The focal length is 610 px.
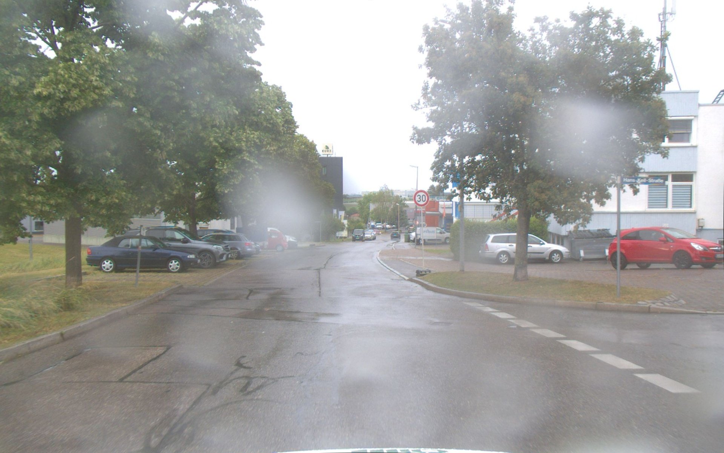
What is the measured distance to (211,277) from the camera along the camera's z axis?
861 inches

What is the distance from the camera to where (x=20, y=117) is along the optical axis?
1091 cm

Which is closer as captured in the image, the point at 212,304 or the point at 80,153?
the point at 80,153

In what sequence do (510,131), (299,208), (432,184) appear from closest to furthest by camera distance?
(510,131)
(432,184)
(299,208)

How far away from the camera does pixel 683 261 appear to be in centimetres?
2087

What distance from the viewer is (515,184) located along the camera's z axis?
1514 centimetres

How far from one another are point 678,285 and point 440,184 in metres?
6.72

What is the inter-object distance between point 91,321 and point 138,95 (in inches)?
222

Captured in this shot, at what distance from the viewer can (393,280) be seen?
66.5 ft

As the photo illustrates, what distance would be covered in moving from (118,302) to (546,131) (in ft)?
32.4

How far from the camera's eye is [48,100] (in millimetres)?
11312

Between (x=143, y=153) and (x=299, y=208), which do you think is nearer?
(x=143, y=153)

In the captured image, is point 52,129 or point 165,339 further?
point 52,129

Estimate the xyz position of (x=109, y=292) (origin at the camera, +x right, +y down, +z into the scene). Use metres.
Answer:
(-6.26, 1.60, 14.72)

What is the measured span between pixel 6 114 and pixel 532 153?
1162 centimetres

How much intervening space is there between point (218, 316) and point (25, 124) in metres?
4.76

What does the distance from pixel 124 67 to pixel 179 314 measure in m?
4.94

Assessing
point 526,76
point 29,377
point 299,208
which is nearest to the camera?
point 29,377

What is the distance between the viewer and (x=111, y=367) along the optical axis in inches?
255

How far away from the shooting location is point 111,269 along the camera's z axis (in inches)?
923

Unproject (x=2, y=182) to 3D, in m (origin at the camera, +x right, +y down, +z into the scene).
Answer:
(-7.23, -0.76, 12.05)

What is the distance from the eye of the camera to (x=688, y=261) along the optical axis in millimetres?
20688

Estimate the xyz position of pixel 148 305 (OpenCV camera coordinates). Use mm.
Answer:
(-4555, 1627, 12636)
